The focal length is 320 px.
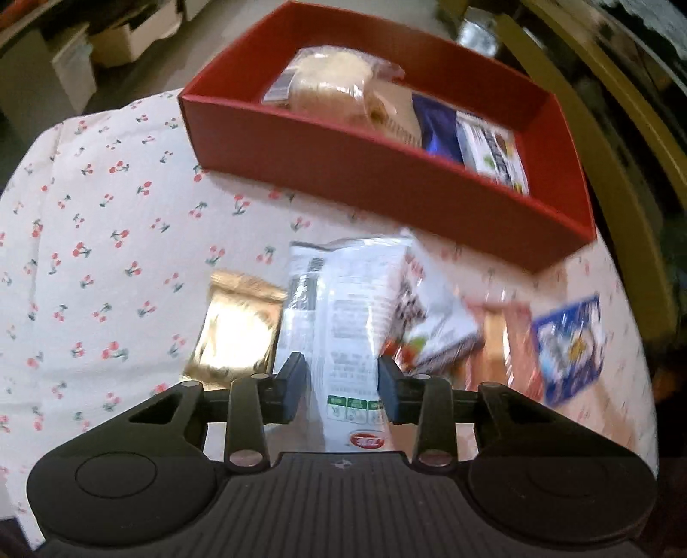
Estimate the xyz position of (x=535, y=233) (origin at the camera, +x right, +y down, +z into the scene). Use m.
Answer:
(0.124, -0.037, 0.180)

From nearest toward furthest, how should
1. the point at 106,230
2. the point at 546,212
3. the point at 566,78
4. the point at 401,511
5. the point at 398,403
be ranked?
1. the point at 401,511
2. the point at 398,403
3. the point at 546,212
4. the point at 106,230
5. the point at 566,78

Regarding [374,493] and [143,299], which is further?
[143,299]

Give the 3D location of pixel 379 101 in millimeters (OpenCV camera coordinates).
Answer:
(30, -159, 237)

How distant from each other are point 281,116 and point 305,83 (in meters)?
0.03

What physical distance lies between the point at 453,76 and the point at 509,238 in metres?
0.18

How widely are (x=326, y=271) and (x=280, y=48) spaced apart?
0.762 feet

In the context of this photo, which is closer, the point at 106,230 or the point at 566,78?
the point at 106,230

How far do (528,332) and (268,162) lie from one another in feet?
0.65

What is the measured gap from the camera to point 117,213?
0.609 feet

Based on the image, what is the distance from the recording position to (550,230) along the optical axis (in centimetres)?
17.1

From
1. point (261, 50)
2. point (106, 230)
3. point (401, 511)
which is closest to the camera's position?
point (401, 511)

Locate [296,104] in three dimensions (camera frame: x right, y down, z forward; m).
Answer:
(-0.028, -0.108, 0.164)

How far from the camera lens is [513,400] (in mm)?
81

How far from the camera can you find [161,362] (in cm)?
16.1

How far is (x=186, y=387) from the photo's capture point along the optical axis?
0.290 ft

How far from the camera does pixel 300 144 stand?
0.550ft

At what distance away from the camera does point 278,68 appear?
24.6 centimetres

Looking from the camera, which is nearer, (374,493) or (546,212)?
(374,493)

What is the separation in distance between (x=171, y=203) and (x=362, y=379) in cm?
17.3

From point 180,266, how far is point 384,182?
135 mm

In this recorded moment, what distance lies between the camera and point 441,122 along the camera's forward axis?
0.24 metres

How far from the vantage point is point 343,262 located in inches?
6.25
